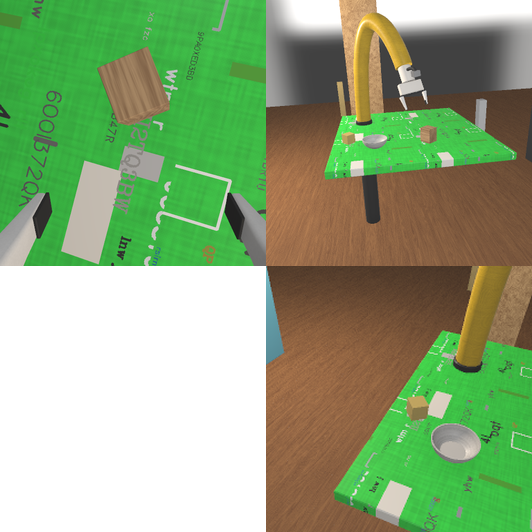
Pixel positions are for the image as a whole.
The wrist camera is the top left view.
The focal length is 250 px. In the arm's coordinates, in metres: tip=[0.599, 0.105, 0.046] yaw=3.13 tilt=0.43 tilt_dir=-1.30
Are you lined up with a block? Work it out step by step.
Block: at (134, 87)
Spot straight below the gripper: (154, 168)
Error right in the image ≈ -0.012 m
Error up in the image ≈ 0.075 m
Image right, in the arm's axes = (cos(yaw), sin(yaw)) = (cos(3.13), sin(3.13)) = (-1.000, 0.012)
Image up, in the arm's axes = (-sin(yaw), cos(yaw)) = (-0.012, -1.000)
Move = error right · image right + error up · image up = -0.012 · (-1.000, 0.012) + 0.075 · (-0.012, -1.000) = (0.011, -0.075) m
Goal = tip + move = (0.599, 0.105) + (0.011, -0.075) = (0.610, 0.030) m
Length of the move = √(0.011² + (-0.075)²) = 0.076 m
Lined up (within 0.02 m)? 0.076 ≥ 0.02, so no
